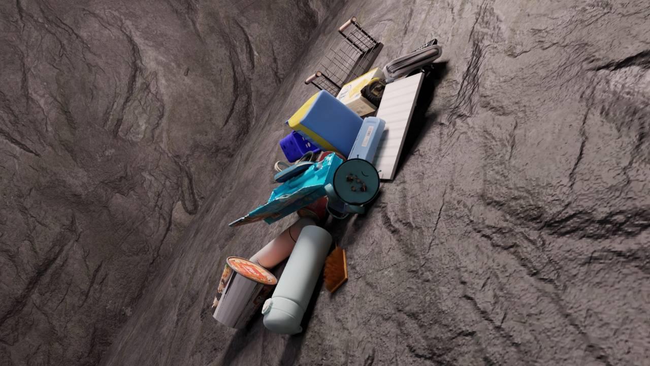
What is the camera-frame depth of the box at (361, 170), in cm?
97.6
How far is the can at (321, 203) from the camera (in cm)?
106.4
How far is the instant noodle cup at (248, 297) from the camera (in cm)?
103.4
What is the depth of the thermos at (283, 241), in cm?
107.0
